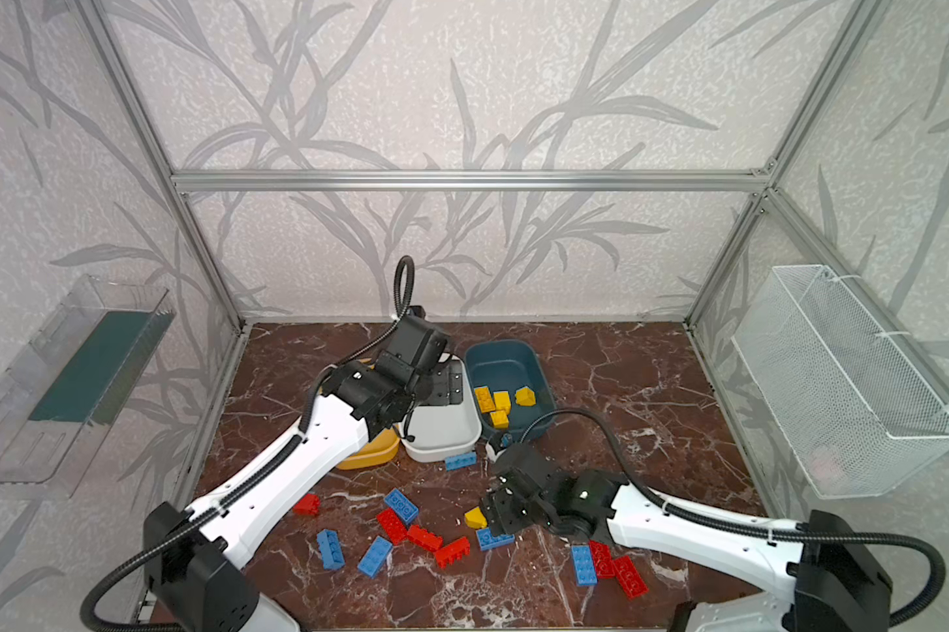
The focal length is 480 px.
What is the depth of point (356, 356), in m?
0.588
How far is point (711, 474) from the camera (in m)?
0.961
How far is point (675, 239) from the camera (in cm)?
109.9
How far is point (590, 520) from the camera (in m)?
0.559
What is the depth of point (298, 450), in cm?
47.8
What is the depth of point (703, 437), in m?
1.016
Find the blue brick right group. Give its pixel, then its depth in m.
(583, 562), 0.839 m
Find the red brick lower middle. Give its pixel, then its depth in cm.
(451, 554), 83.9 cm
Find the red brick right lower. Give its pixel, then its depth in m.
(632, 582), 0.813 m
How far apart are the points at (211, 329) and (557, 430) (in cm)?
85.5
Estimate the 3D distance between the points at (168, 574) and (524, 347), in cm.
81.1
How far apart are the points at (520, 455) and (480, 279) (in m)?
0.647
